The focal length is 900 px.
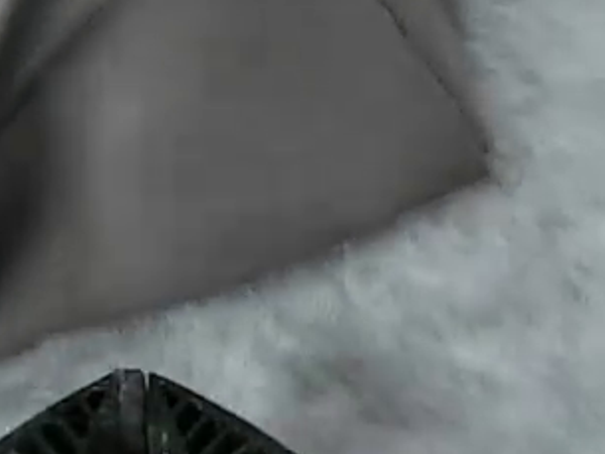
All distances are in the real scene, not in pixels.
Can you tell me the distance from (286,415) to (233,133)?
55 mm

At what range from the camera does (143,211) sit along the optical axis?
0.16 m

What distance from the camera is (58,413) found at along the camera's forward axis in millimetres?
118

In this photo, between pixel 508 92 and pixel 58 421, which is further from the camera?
pixel 508 92

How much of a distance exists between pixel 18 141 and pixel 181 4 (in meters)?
0.04

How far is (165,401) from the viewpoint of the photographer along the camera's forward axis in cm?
12.6

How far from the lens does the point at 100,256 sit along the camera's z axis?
158 millimetres

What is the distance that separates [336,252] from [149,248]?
3.5 centimetres

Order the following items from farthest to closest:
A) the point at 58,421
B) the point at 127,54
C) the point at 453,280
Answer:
the point at 453,280
the point at 127,54
the point at 58,421

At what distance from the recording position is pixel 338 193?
16.8 cm

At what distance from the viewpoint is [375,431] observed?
17.9cm

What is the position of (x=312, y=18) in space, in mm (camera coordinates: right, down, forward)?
(2, -37, 163)

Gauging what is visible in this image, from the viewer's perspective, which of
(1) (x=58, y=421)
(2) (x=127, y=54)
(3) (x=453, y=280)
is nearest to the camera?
(1) (x=58, y=421)

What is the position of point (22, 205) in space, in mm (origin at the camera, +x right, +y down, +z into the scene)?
(-48, -4, 151)

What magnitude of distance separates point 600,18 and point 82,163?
0.316 ft

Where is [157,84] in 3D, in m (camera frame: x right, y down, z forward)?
(-0.026, -0.025, 0.158)

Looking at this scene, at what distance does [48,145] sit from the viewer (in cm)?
15.2

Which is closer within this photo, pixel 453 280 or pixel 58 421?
pixel 58 421

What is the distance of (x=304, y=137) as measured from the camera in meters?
0.17

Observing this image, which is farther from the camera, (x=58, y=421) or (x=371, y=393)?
(x=371, y=393)

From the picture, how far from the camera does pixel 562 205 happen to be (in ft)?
0.58

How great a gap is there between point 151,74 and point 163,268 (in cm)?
3.5

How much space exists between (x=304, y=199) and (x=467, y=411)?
54mm
